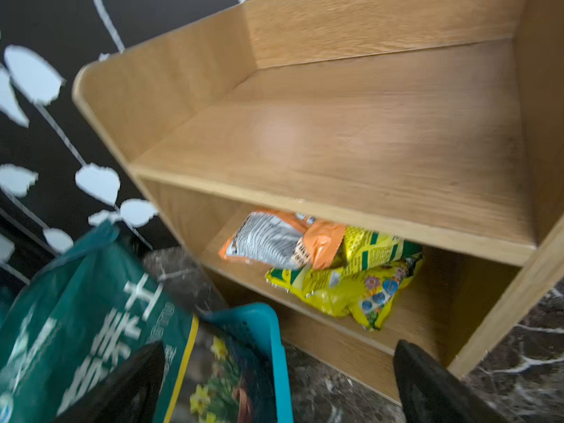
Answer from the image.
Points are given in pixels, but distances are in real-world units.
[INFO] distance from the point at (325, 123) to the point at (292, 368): 341 mm
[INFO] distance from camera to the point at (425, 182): 129 mm
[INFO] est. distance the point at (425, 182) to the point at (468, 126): 61 mm
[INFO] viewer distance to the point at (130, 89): 228 mm
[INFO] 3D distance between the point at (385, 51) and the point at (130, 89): 282 mm
